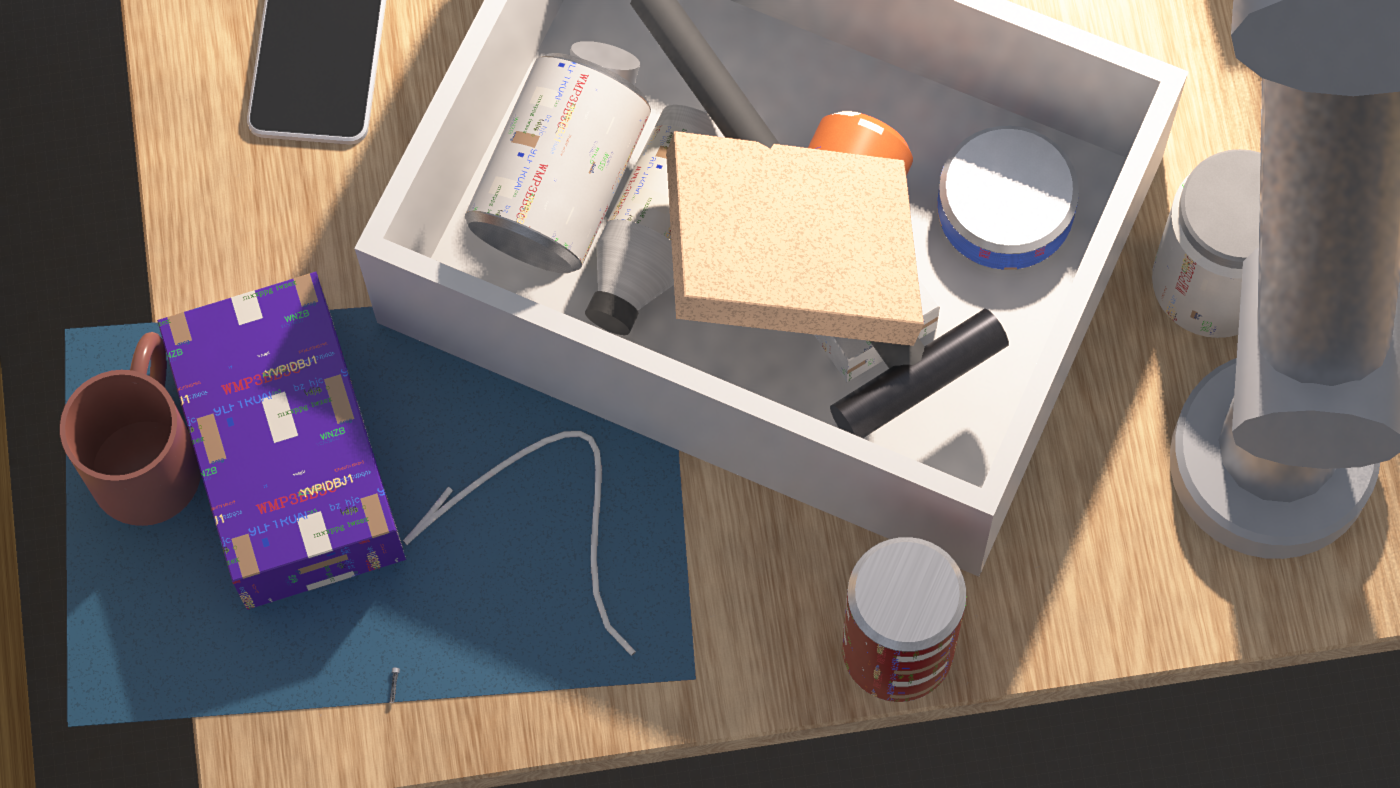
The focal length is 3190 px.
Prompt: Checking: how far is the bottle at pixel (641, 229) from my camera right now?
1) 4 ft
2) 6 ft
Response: 2

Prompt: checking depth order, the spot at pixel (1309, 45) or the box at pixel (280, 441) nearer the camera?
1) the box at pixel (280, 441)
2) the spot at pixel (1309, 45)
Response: 2

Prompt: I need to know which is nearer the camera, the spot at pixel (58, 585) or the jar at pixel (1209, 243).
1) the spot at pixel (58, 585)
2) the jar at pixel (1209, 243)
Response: 2

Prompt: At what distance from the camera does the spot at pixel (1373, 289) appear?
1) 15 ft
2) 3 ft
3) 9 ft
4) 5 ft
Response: 4

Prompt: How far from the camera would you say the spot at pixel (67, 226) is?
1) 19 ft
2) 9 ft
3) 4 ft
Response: 2

